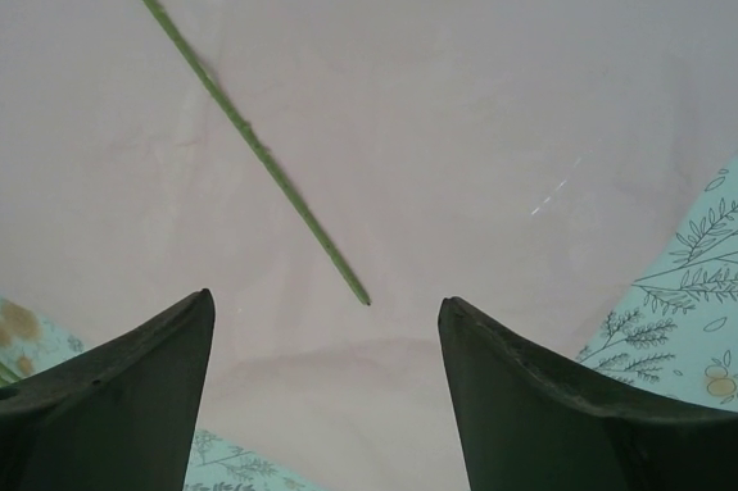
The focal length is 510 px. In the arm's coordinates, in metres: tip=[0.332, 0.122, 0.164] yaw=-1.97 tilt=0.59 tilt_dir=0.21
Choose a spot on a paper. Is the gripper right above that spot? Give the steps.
Paper: pixel (501, 116)
Where the gripper would land: (425, 178)
Offset right in the image ≈ 0.036 m
Offset up in the image ≈ 0.037 m
Image right, in the arm's axes = (cos(yaw), sin(yaw)) = (cos(-1.97), sin(-1.97)) = (-0.389, -0.921)
Image up, in the arm's axes = (-sin(yaw), cos(yaw)) = (0.921, -0.389)
Move = offset right × image right + offset up × image up = 0.036 × (-0.389, -0.921) + 0.037 × (0.921, -0.389) = (0.020, -0.048) m
Target = tip + move = (0.332, 0.122) + (0.020, -0.048) = (0.352, 0.074) m
Distance to move = √(0.020² + (-0.048)²) = 0.052 m
Lined up (within 0.02 m)? 0.052 ≥ 0.02, so no
